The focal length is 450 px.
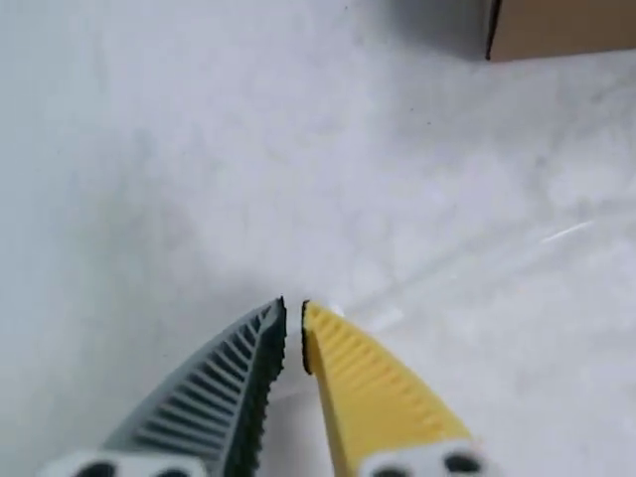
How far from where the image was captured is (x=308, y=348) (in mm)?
121

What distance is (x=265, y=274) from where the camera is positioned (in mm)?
156

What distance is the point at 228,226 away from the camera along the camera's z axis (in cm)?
16.4

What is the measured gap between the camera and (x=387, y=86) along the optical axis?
6.28 inches

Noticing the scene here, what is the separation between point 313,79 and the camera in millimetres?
168

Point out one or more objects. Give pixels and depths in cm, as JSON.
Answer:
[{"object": "bare table", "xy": [200, 149], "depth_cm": 17.3}, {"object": "cardboard box", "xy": [561, 30], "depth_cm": 13.8}]

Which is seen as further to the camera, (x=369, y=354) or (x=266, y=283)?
(x=266, y=283)

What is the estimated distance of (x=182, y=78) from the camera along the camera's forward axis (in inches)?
7.19

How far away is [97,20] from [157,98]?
0.183ft

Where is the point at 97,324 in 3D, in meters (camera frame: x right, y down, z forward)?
(-0.083, 0.032, 0.168)

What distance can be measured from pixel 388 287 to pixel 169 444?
0.275 feet

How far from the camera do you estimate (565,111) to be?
0.143 m

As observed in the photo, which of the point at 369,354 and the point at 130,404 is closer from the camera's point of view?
the point at 369,354

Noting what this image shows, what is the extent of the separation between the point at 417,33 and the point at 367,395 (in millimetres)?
128

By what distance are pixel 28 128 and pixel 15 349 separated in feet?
0.310

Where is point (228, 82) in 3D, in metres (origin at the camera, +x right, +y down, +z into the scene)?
(-0.036, -0.062, 0.177)

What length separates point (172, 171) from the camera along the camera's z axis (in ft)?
0.572

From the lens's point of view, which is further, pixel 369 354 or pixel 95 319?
pixel 95 319
